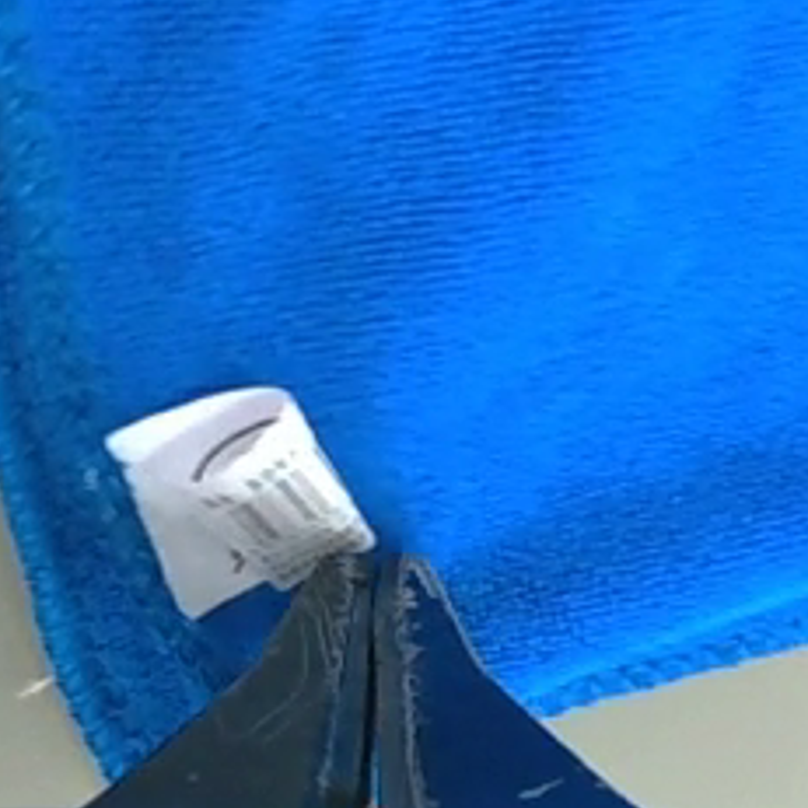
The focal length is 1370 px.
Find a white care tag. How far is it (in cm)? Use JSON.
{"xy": [232, 484], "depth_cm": 13.7}
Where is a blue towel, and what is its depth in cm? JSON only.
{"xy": [792, 78], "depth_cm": 14.2}
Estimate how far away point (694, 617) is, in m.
0.166
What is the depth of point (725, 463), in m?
0.160
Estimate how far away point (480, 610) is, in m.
0.156
